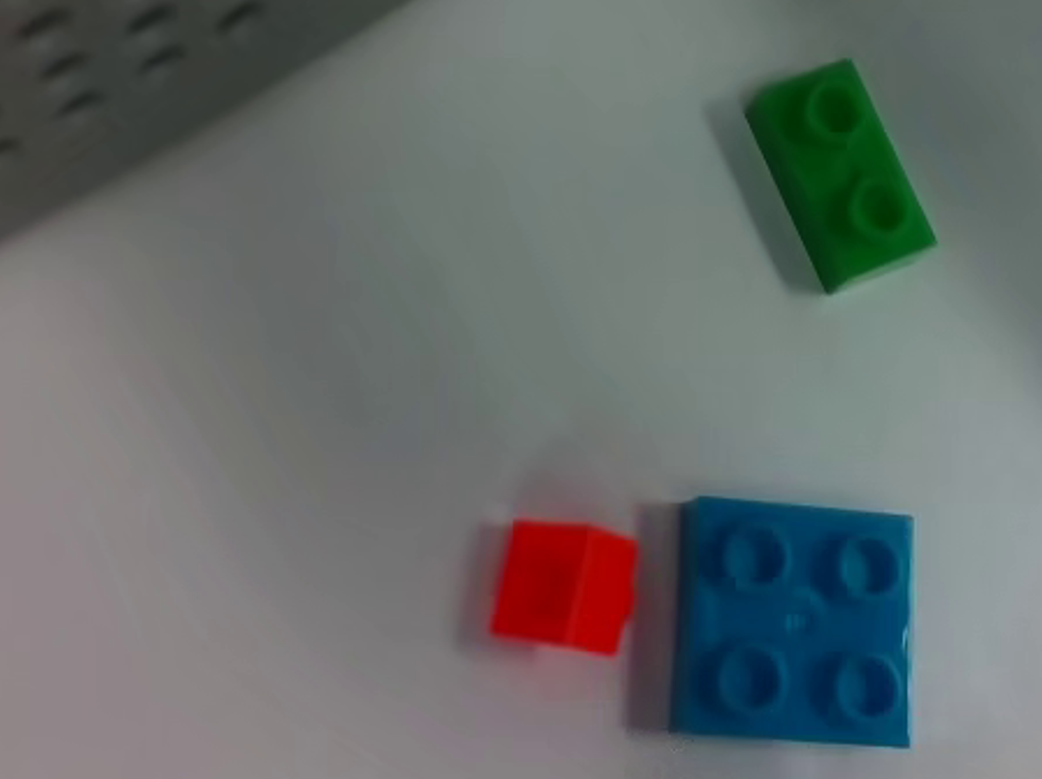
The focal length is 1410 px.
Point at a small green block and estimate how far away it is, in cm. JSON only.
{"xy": [843, 184], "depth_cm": 20.4}
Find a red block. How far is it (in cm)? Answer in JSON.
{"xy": [565, 594], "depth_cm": 18.0}
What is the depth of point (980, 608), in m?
0.20
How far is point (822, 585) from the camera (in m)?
0.19
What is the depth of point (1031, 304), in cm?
21.5
